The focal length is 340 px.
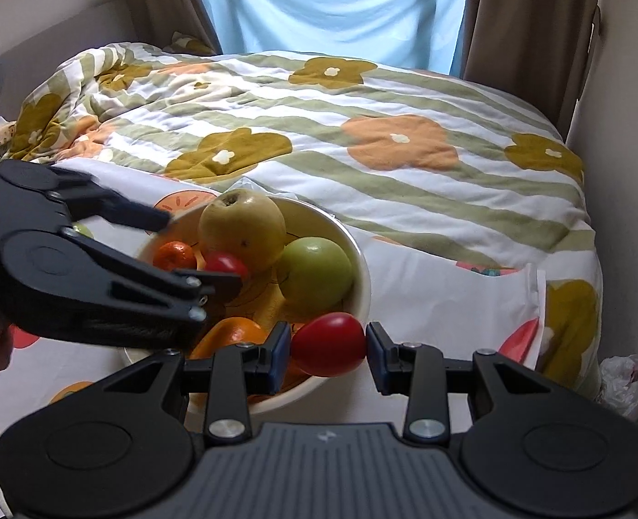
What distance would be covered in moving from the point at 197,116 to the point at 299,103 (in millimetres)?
308

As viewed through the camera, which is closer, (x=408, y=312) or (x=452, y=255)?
(x=408, y=312)

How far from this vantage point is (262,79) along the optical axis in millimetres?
1045

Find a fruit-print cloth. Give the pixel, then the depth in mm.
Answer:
[449,288], 277 mm

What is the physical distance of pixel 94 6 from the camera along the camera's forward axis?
106.9 centimetres

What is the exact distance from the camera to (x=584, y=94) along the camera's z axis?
32.87 inches

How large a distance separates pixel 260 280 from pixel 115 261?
160 mm

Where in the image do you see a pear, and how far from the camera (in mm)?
(242,229), 248 mm

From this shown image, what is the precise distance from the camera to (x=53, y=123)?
0.82 metres

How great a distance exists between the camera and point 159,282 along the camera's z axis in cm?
13.2

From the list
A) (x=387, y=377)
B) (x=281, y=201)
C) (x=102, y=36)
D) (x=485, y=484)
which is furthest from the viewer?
(x=102, y=36)

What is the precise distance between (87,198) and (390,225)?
1.626ft

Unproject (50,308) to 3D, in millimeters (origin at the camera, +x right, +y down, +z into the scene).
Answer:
(-89, 17, 86)

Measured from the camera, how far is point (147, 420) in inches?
2.19

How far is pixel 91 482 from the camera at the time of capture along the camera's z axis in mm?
36

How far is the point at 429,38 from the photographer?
1178mm

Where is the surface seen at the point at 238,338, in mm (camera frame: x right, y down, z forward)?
(-48, 47, 196)

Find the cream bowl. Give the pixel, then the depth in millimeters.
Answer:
[362, 265], 250 millimeters

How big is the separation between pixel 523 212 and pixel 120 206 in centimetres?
65.6

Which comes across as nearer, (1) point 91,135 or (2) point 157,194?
(2) point 157,194

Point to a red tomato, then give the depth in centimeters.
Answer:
[329, 343], 13.3 centimeters
